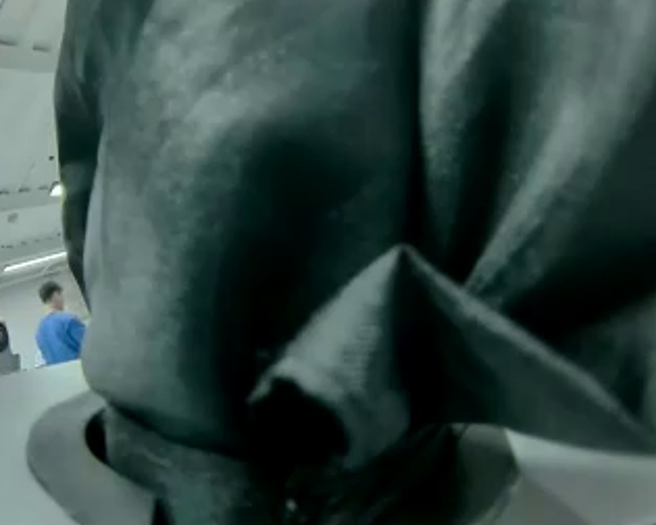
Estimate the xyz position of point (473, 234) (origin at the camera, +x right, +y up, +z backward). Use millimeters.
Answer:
(46, 7, -97)

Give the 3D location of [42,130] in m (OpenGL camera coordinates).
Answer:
(-2.474, 1.040, -1.895)

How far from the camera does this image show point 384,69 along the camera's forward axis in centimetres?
9.1

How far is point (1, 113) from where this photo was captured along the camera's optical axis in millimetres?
1418

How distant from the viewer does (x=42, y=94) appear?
1.549 meters

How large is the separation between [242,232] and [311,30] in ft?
0.218

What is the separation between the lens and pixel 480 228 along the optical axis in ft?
0.314

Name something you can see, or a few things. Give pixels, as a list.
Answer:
- umbrella (400, 176)

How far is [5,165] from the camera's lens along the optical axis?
1952mm

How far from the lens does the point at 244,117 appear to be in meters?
0.080

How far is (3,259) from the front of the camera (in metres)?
3.402

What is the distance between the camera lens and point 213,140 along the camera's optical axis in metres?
0.082
